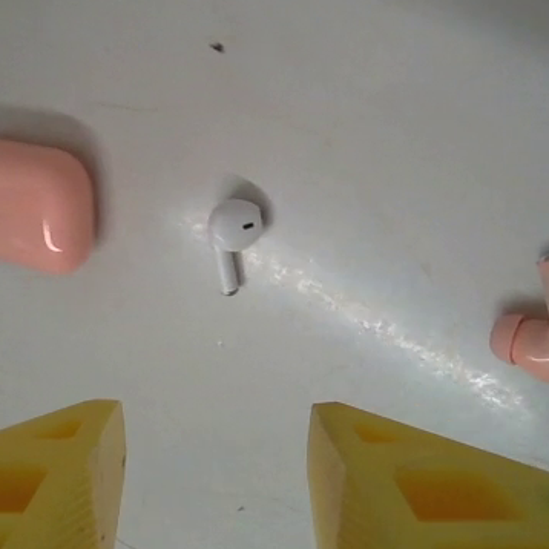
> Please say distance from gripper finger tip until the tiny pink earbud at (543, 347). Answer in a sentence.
From the end effector fingertips to the tiny pink earbud at (543, 347) it is 9.7 cm.
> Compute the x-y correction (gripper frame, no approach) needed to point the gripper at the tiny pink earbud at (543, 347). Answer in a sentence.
To center the tiny pink earbud at (543, 347) on the tool axis, the gripper moves 8.0 cm right and 2.3 cm down.
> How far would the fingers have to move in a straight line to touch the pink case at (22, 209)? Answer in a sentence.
The straight-line distance between the gripper tips and the pink case at (22, 209) is 12.9 cm.
